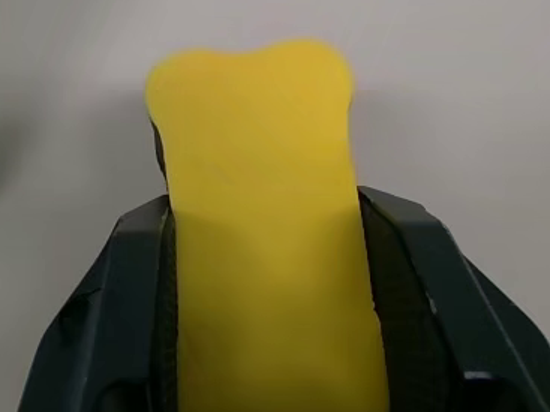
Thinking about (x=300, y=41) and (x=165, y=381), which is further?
(x=300, y=41)

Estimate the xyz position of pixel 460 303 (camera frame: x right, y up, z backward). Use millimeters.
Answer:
(20, -11, -69)

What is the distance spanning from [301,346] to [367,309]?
0.42 inches

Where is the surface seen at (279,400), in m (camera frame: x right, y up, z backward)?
(0.000, -0.026, -0.083)

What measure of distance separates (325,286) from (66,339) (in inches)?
1.47

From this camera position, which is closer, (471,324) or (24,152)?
(471,324)

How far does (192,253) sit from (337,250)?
0.069 ft

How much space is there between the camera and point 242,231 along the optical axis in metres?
0.087

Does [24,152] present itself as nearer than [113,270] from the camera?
No

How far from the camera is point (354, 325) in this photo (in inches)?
3.35

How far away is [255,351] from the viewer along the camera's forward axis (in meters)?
0.083

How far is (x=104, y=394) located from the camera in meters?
0.058

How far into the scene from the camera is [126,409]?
0.060 meters

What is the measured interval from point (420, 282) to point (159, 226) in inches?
1.32

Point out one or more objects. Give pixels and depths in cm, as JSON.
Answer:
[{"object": "yellow eraser", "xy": [267, 259], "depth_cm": 8.6}]

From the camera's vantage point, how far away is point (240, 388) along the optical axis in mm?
82

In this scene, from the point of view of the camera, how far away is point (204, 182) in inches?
3.49

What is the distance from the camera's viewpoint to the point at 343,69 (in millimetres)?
98
